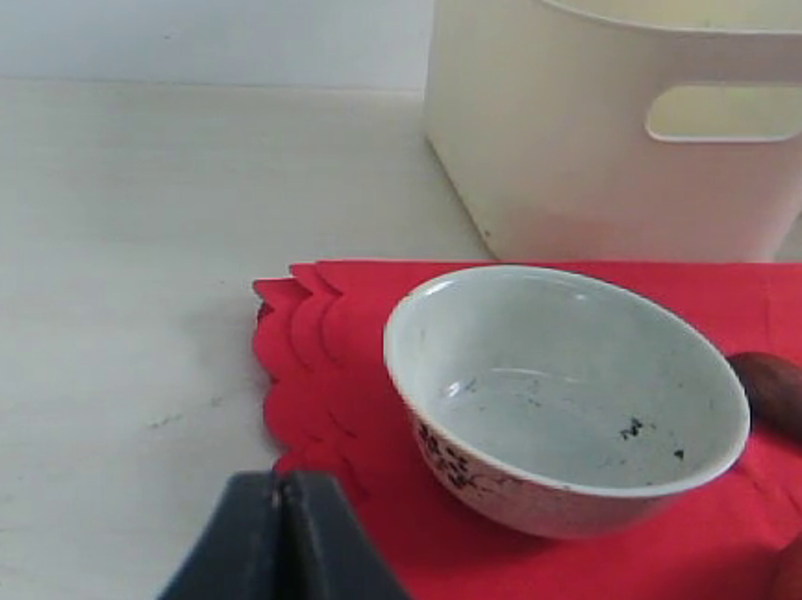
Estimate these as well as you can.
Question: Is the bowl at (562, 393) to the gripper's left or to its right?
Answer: Pretty sure it's right.

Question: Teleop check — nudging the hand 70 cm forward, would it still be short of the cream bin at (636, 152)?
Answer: No

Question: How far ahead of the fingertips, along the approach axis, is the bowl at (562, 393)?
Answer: About 234 mm.

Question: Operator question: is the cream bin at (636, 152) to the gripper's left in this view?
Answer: No

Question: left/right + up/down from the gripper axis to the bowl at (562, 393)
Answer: Go 113 mm right and 96 mm down.

